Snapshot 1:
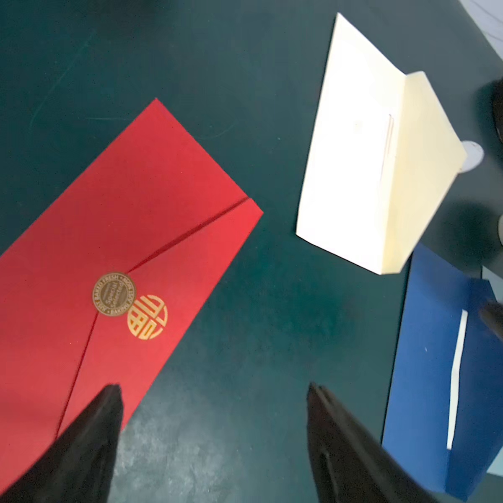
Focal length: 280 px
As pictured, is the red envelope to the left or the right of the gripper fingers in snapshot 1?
left

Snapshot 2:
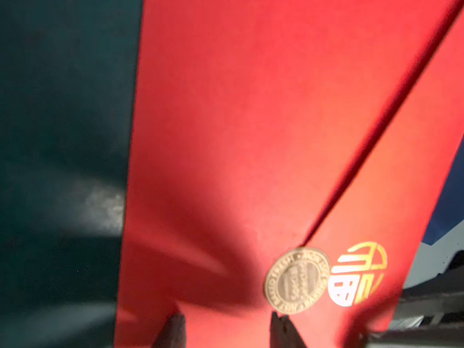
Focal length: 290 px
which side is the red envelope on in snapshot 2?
right

